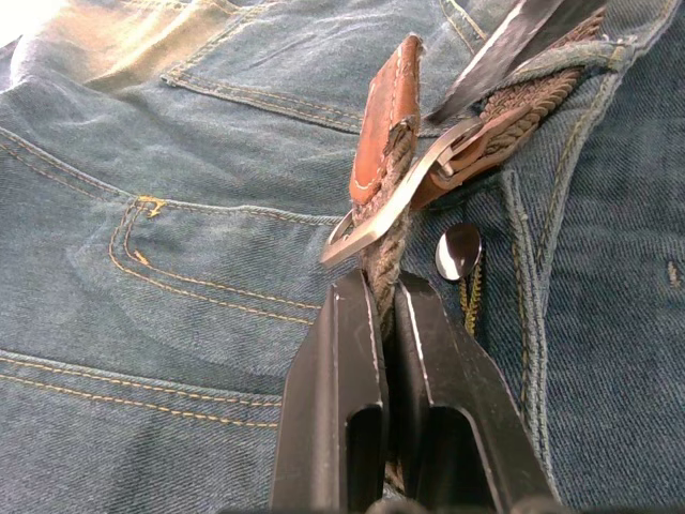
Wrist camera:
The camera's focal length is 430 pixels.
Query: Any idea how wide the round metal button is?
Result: It's about 0.5 inches across.
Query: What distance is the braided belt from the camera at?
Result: Close to 3.3 inches.
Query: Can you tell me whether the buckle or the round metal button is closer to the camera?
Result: The buckle is nearer the lens.
